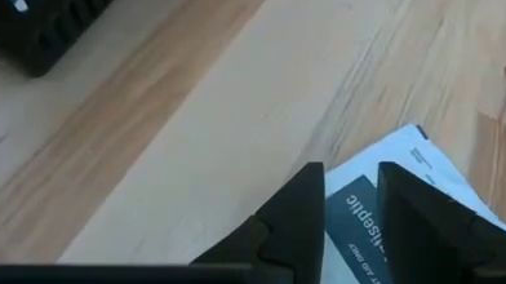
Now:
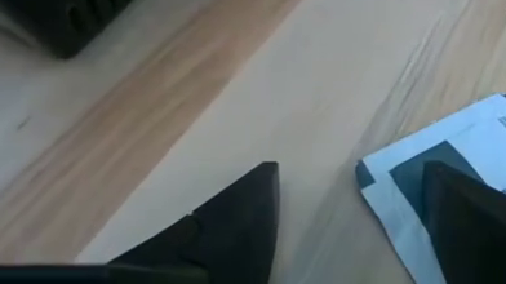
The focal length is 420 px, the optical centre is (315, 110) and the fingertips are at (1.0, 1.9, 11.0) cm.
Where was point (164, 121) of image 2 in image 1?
[132, 133]
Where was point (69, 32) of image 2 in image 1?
[39, 55]
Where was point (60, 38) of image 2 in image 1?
[30, 60]
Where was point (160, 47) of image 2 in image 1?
[125, 61]
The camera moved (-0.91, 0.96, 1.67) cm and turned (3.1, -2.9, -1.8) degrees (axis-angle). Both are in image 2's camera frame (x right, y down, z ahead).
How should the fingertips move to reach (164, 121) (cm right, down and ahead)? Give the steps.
Same point in image 1: (132, 133)
Lens distortion: small
With the camera's turn undone = (132, 133) rotated by (-3.1, 2.9, 1.8) degrees = (155, 150)
Disparity in y = 150 - 121 = 29 px
Pixels from centre = 150 - 110 = 40 px
Depth = (focal length * move down - pixels from centre * move ahead) / disparity = (420 * 0.96 - 40 * 1.67) / 29 = (403.2 - 66.8) / 29 = 336.4 / 29 = 11.6 cm
Right of the camera = (x - centre x) * depth / focal length = (164 - 315) * 11.6 / 420 = -4.2 cm
Down from the camera = (y - centre y) * depth / focal length = (121 - 110) * 11.6 / 420 = 0.3 cm
From the fingertips = (right, down, depth) - fingertips = (-4.2, 0.3, 11.6) - (1.0, 1.9, 11.0) = (-5.2, -1.6, 0.6) cm
Would the fingertips close on that exact spot? no
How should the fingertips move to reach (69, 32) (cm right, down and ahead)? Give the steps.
Same point in image 1: (39, 55)
Lens distortion: small
With the camera's turn undone = (39, 55) rotated by (-3.1, 2.9, 1.8) degrees = (71, 71)
Disparity in y = 71 - 32 = 39 px
Pixels from centre = 71 - 110 = -39 px
Depth = (focal length * move down - pixels from centre * move ahead) / disparity = (420 * 0.96 - (-39) * 1.67) / 39 = (403.2 - (-65.13)) / 39 = 468.33 / 39 = 12.0 cm
Right of the camera = (x - centre x) * depth / focal length = (69 - 315) * 12.0 / 420 = -7.0 cm
Down from the camera = (y - centre y) * depth / focal length = (32 - 110) * 12.0 / 420 = -2.2 cm
From the fingertips = (right, down, depth) - fingertips = (-7.0, -2.2, 12.0) - (1.0, 1.9, 11.0) = (-8.0, -4.1, 1.0) cm
Would the fingertips close on that exact spot? no
